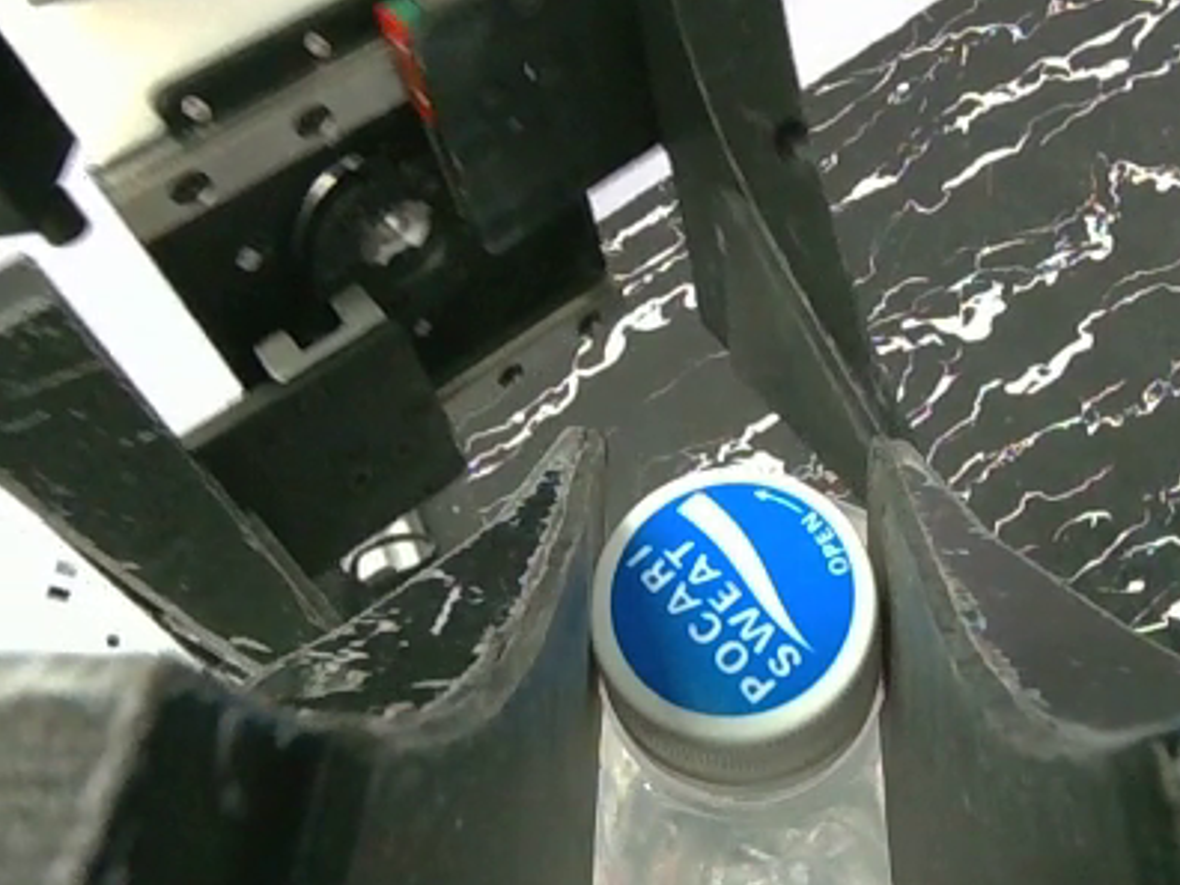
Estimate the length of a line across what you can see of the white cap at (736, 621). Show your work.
Actual size ≈ 3.0 cm
Edges: (736, 469), (736, 782)
Size in the image = 782 − 469 = 313 px
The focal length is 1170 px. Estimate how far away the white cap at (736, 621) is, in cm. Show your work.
Depth = focal length × actual size / size in the image = 1170 × 3.0 / 313 = 11.2 cm
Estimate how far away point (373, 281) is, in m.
0.210
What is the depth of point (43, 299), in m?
0.145
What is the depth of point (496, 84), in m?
0.187
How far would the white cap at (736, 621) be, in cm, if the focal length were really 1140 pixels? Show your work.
Depth = focal length × actual size / size in the image = 1140 × 3.0 / 313 = 10.9 cm
